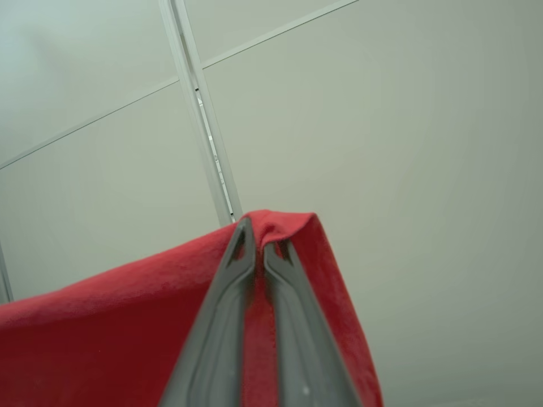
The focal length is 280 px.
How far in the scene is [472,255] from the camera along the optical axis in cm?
70.0

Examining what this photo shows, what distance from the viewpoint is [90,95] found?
2.928 ft

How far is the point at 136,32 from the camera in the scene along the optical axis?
2.809 ft

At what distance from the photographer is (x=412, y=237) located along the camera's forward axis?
72.7 cm

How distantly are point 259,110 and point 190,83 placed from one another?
9.08 inches

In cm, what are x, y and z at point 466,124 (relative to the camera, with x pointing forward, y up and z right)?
(69.9, 19.1, 46.9)

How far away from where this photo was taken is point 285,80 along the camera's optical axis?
782 millimetres

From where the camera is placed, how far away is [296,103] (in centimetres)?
77.7

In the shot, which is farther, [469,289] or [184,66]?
[184,66]

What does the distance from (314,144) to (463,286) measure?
505mm

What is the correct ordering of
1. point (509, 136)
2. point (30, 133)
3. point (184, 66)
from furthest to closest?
point (30, 133) → point (184, 66) → point (509, 136)

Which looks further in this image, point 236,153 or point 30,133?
point 30,133

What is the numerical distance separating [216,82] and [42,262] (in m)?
0.901

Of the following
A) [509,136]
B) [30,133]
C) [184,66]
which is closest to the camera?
[509,136]

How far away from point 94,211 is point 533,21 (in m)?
1.320

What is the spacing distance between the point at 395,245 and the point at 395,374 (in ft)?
1.094

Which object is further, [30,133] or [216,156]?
[30,133]

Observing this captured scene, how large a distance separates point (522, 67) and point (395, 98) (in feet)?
0.942

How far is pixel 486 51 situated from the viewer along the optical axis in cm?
68.7

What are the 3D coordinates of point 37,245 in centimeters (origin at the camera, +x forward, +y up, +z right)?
(95.5, -15.6, -86.1)

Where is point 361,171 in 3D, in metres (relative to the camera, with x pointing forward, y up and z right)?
(0.748, 0.083, 0.234)

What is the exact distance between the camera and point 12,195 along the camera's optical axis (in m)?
0.972

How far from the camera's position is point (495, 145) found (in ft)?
2.256
